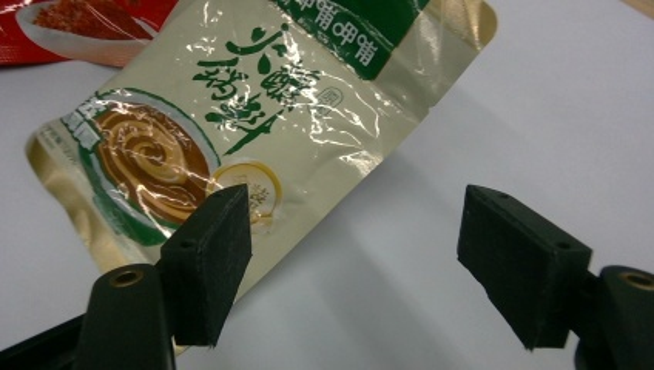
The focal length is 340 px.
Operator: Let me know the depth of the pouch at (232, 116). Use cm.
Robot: 14 cm.
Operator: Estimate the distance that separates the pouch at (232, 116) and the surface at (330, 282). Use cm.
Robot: That's roughly 8 cm.
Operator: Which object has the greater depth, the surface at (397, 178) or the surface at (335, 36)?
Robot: Farther: the surface at (397, 178)
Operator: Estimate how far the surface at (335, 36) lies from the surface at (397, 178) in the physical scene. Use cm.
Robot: My estimate is 7 cm.
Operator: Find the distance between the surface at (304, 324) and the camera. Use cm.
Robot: The camera is 13 cm from the surface at (304, 324).
